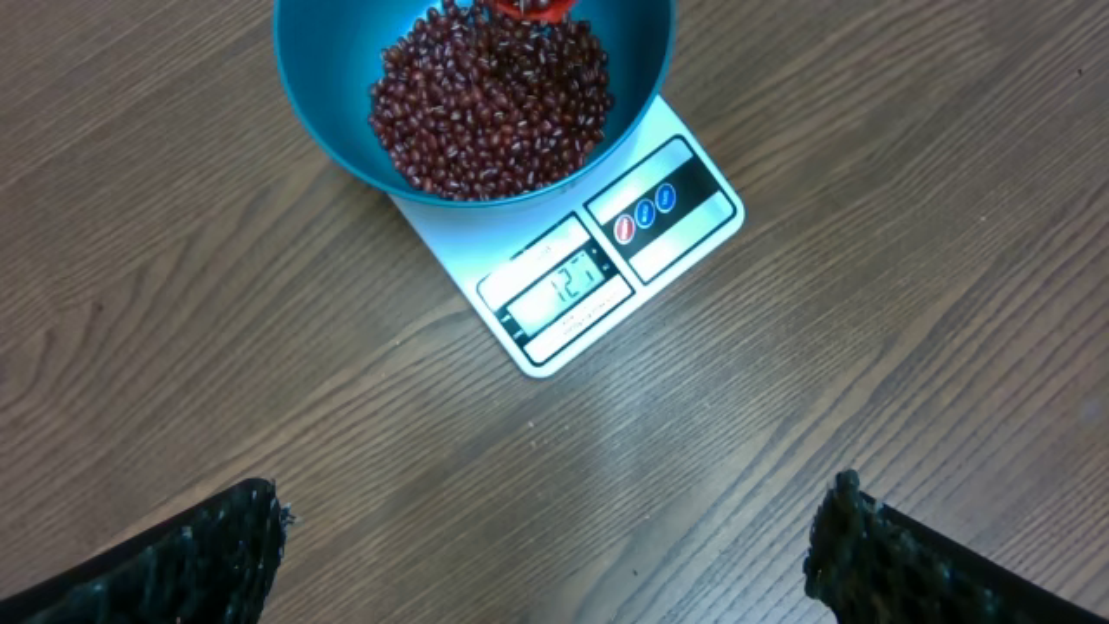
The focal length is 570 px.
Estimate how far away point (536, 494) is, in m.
0.31
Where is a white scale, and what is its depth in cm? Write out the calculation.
Pixel: (557, 260)
Edge pixels: (464, 292), (685, 126)
Size in pixels = √((685 − 464)² + (292 − 126)²) = 276 px
Actual size ≈ 15.1 cm
Depth = focal length × actual size / size in pixels = 570 × 15.1 / 276 = 31.2 cm
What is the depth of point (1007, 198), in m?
0.33
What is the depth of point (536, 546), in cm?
30.3
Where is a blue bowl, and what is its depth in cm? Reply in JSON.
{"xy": [333, 33], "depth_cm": 26.3}
